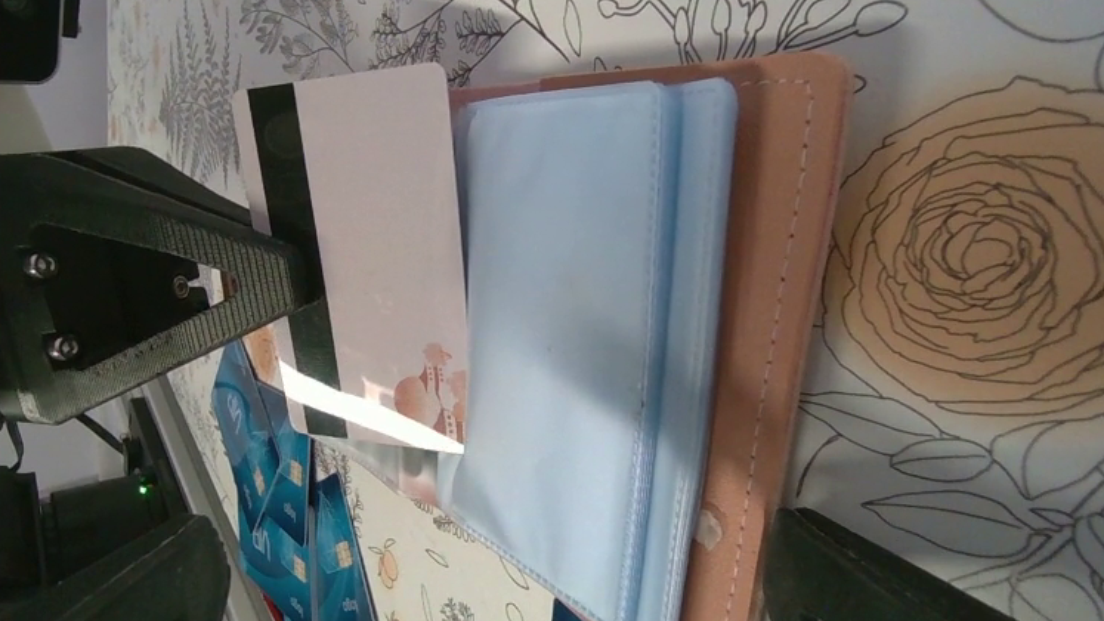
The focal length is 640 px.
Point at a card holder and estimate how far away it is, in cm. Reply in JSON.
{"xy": [593, 163], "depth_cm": 10.4}
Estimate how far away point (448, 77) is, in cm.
15.4
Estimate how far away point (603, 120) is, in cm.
10.1
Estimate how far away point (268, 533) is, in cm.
27.3
